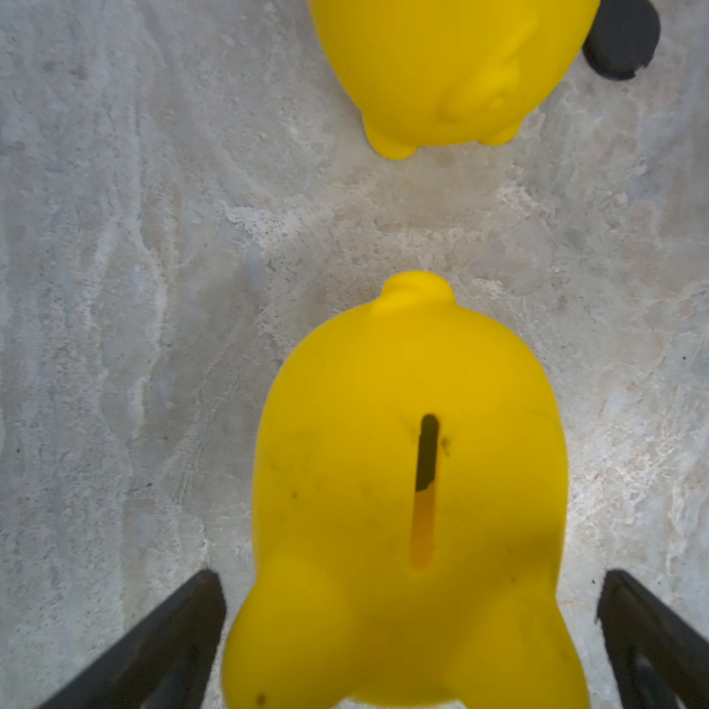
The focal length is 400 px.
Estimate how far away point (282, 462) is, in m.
0.10
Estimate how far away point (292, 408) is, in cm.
9.9
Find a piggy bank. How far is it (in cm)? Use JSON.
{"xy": [412, 461], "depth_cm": 9.0}
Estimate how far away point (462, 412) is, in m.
0.09
